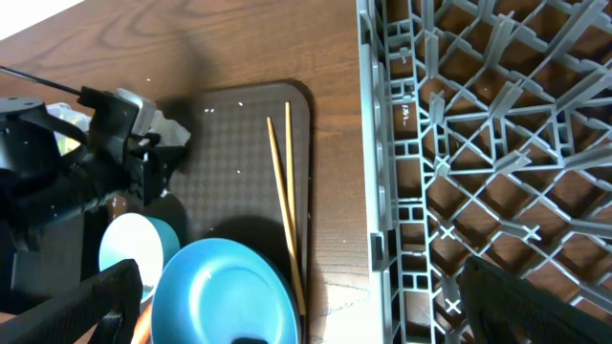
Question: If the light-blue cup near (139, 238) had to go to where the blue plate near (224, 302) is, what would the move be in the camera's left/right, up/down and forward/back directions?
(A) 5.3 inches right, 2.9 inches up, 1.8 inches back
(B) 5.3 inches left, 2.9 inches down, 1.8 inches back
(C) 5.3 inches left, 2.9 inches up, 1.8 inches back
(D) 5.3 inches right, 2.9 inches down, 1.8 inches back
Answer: D

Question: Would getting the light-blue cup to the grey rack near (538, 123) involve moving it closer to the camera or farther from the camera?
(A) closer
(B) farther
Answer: A

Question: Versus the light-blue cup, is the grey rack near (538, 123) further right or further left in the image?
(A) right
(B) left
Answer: A

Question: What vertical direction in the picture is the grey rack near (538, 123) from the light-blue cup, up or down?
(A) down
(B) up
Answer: B

